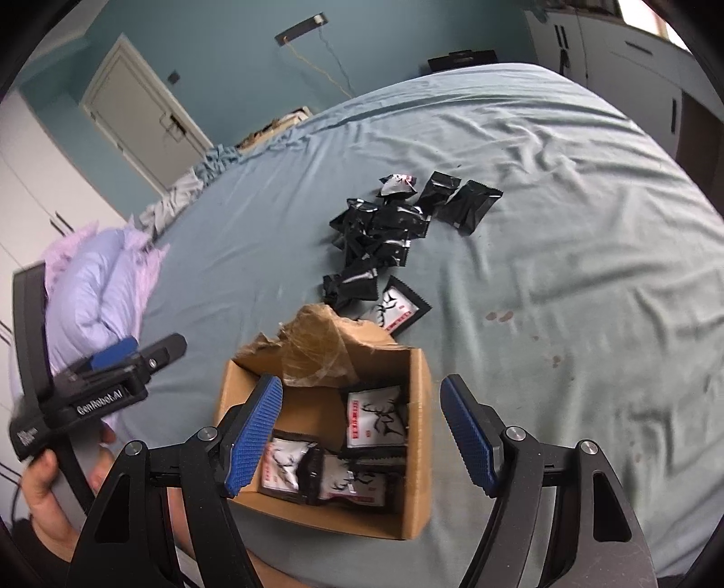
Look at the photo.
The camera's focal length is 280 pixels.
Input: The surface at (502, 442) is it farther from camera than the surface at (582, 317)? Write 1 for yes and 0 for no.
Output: 0
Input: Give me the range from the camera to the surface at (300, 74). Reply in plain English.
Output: The surface at (300, 74) lies at roughly 1.31m from the camera.
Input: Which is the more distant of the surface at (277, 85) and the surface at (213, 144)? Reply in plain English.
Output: Measured from the camera, the farther of the surface at (277, 85) and the surface at (213, 144) is the surface at (213, 144).
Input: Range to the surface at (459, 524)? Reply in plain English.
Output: The distance from the camera to the surface at (459, 524) is 0.17m.
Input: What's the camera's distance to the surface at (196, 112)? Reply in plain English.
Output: The camera depth at the surface at (196, 112) is 1.44m.
